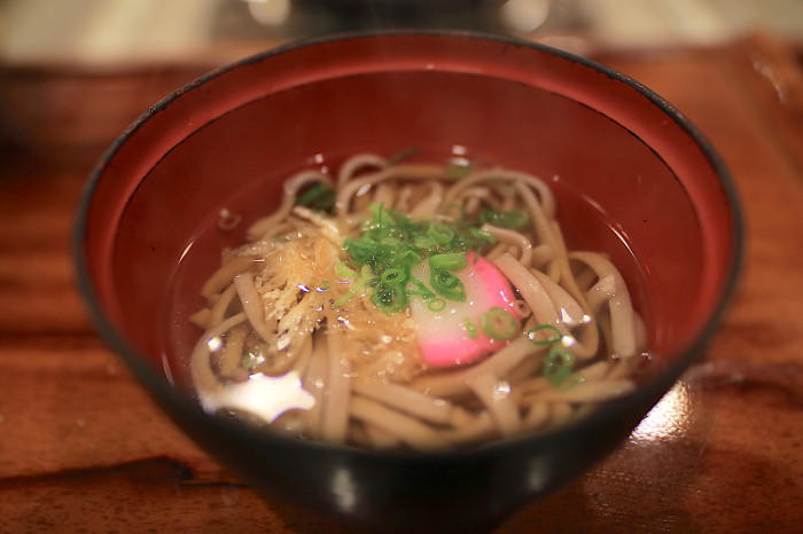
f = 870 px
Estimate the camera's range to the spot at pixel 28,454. 24.1cm
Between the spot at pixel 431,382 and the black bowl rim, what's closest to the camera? the black bowl rim
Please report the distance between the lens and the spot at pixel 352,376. 23.3cm
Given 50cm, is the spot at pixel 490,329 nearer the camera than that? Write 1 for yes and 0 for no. 1
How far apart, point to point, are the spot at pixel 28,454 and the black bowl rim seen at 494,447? 14.3cm
